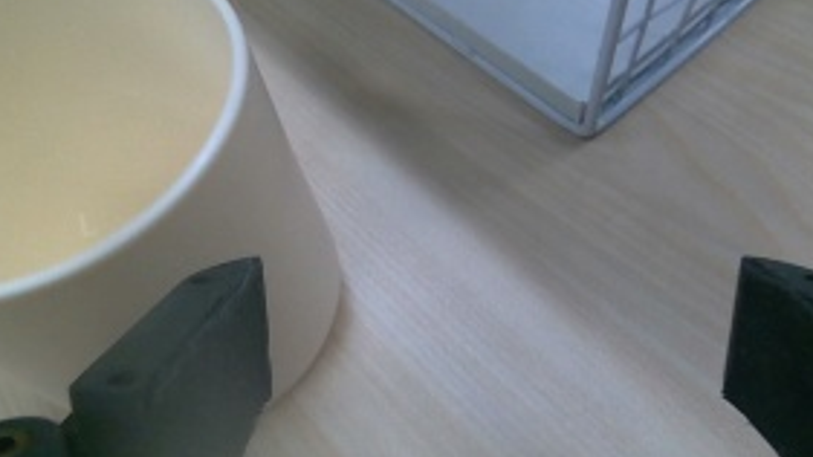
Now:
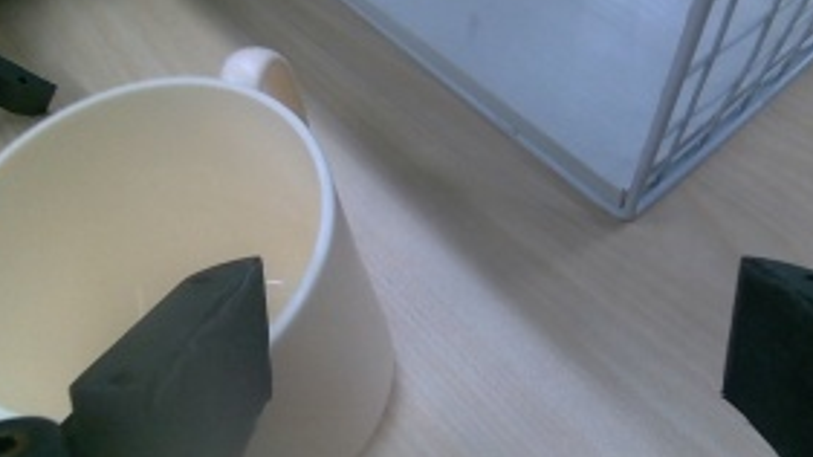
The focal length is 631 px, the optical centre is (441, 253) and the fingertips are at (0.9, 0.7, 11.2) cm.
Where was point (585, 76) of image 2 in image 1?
out of view
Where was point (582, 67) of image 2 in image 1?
out of view
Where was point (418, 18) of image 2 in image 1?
out of view
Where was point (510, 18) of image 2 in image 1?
out of view
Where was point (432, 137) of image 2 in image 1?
[385, 61]
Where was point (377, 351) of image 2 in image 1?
[322, 274]
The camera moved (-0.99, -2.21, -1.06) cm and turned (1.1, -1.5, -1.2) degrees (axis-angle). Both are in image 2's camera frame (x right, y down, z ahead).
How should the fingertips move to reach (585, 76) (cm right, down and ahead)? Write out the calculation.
Same point in image 1: out of view, so can't triangulate
Depth by eye ≈ 24.0 cm
Right of the camera = (x - centre x) * depth / focal length = (585 - 441) * 24.0 / 631 = 5.5 cm
Down from the camera = (y - centre y) * depth / focal length = (76 - 253) * 24.0 / 631 = -6.7 cm
Offset = (right, down, depth) - fingertips = (5.5, -6.7, 24.0) - (0.9, 0.7, 11.2) = (4.6, -7.4, 12.8) cm
Between the fingers? no
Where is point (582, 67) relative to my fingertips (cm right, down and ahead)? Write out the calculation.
Same point in image 1: out of view, so can't triangulate
Depth by eye ≈ 24.2 cm
Right of the camera = (x - centre x) * depth / focal length = (582 - 441) * 24.2 / 631 = 5.4 cm
Down from the camera = (y - centre y) * depth / focal length = (67 - 253) * 24.2 / 631 = -7.1 cm
Offset = (right, down, depth) - fingertips = (5.4, -7.1, 24.2) - (0.9, 0.7, 11.2) = (4.5, -7.8, 13.0) cm
Between the fingers? no
